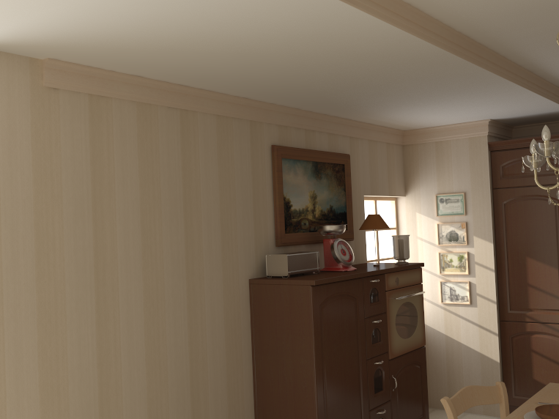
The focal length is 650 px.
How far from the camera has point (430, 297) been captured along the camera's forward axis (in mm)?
5822

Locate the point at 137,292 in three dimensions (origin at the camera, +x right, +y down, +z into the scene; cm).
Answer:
(-75, 44, 341)

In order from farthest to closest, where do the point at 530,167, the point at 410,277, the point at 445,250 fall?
the point at 445,250, the point at 410,277, the point at 530,167

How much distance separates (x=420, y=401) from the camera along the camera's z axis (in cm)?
491

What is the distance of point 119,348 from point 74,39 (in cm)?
153

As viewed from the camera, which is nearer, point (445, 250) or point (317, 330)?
point (317, 330)

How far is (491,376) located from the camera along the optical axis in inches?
216

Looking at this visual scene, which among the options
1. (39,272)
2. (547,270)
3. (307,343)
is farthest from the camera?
(547,270)

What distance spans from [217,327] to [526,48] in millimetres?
2382

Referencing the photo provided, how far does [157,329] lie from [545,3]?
2.49 m

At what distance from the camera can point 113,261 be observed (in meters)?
3.30

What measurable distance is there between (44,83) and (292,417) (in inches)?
93.0

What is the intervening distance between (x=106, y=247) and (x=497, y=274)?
3.53 meters

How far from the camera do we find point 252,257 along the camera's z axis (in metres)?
4.17

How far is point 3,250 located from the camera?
2827 mm

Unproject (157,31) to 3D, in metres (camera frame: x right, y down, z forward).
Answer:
(-0.50, -0.74, 2.69)

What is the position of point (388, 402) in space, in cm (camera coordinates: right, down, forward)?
(76, 134, 451)

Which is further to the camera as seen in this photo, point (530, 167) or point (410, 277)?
point (410, 277)

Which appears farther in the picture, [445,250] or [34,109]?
[445,250]

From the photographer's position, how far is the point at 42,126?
9.88 feet

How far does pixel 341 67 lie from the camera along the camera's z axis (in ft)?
11.3

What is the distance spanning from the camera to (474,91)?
4.25m

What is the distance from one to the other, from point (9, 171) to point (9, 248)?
34 cm
